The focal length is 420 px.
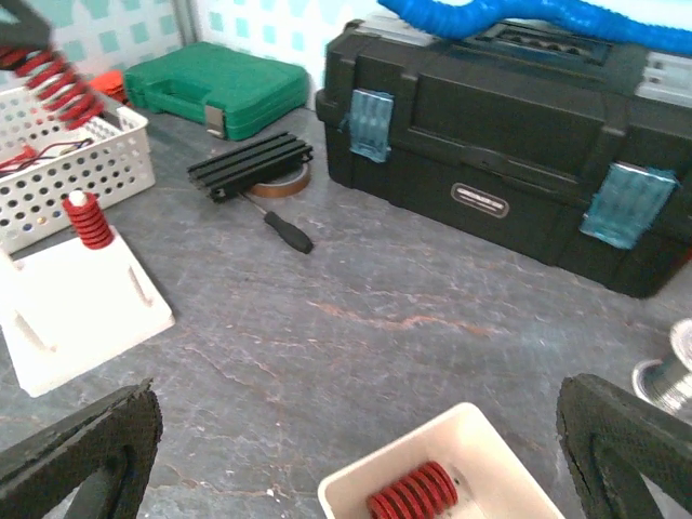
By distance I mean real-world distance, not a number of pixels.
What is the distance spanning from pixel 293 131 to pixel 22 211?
36.2cm

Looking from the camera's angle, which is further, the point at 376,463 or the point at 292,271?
the point at 292,271

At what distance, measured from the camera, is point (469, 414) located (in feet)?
0.842

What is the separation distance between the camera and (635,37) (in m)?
0.422

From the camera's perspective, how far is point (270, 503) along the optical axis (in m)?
0.279

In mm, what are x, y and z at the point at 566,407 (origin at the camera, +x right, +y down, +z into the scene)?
(49, 33, 91)

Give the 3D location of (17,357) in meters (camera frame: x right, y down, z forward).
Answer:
(-0.262, 0.080, 0.334)

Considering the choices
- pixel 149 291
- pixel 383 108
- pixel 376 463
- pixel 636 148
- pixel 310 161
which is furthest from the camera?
pixel 310 161

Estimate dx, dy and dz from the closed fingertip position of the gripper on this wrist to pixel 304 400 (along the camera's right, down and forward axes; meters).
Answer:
(-0.031, 0.080, 0.236)

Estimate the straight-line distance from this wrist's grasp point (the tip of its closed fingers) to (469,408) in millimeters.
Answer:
186

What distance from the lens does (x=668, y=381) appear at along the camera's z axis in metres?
0.320

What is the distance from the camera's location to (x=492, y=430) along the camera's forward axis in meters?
0.245

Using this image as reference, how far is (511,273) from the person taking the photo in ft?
1.428

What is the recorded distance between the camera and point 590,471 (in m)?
0.082

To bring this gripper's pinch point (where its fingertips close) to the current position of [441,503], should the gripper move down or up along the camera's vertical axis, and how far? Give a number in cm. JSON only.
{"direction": "down", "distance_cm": 11.8}

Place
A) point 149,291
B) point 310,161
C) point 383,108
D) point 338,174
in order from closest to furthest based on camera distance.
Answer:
point 149,291
point 383,108
point 338,174
point 310,161

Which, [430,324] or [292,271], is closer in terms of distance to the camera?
[430,324]

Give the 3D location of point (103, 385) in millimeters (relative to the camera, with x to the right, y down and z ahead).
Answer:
(-193, 103, 334)

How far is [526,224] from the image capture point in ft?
1.393

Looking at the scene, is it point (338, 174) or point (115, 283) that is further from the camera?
point (338, 174)

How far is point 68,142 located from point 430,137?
1.668ft

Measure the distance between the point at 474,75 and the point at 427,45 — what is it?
6.2 cm

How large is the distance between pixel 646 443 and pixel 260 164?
0.494 meters

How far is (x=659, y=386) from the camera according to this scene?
329 millimetres

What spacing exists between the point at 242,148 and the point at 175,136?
150 mm

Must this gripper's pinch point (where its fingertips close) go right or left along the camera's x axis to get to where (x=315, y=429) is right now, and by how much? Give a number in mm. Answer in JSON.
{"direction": "left", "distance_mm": 22}
